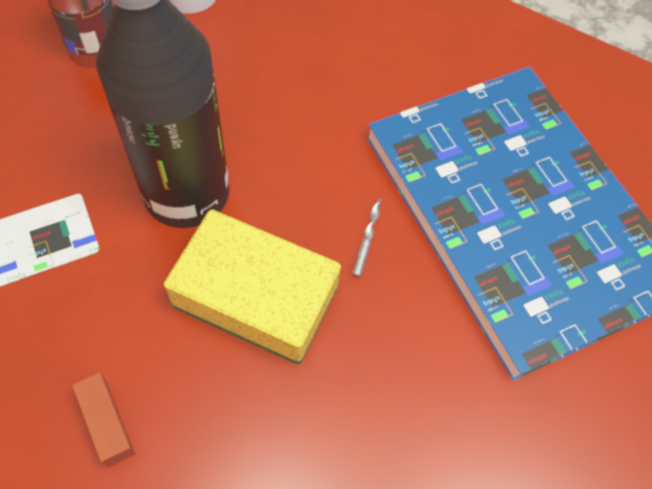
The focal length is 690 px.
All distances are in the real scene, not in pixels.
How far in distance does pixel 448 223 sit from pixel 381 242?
5.1 cm

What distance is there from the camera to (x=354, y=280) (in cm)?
50.7

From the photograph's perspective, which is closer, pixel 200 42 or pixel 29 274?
pixel 200 42

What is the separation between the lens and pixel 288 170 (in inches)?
21.62

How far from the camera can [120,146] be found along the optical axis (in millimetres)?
552

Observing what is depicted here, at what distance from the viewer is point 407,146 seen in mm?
543

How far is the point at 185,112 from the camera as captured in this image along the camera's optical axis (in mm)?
408

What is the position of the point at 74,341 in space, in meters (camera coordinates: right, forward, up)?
(-0.174, 0.475, -0.067)

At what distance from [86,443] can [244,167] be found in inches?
9.22

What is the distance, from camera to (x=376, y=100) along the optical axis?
0.586 metres

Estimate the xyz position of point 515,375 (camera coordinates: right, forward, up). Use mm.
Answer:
(129, 476, -90)

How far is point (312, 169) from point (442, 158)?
0.333 ft

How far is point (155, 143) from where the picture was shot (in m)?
0.425

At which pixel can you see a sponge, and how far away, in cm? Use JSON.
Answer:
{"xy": [253, 285], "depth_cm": 45.8}

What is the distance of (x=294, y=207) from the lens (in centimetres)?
53.4

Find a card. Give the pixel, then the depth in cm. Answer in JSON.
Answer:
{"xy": [31, 242], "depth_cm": 50.8}

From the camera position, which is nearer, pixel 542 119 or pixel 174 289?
pixel 174 289

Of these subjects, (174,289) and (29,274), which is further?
(29,274)

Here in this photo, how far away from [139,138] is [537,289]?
28.9 cm

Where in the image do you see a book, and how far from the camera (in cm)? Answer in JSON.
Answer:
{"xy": [528, 220], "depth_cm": 51.7}
